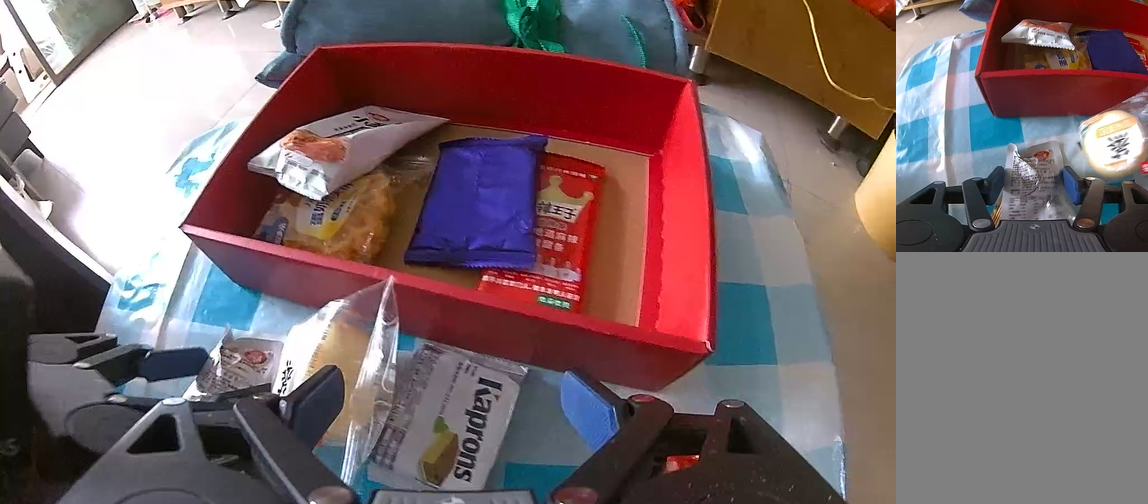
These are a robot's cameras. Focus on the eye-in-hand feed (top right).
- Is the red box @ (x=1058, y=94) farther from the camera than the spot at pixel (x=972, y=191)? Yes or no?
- yes
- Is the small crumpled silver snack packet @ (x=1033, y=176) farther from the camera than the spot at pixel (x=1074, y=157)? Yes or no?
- no
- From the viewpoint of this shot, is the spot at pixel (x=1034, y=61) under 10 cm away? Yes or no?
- no
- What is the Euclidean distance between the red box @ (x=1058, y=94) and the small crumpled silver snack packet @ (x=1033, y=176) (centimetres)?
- about 7.2 cm
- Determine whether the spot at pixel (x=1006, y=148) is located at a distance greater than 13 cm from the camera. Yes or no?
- yes
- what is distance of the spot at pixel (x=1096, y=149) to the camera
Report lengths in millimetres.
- about 133 mm
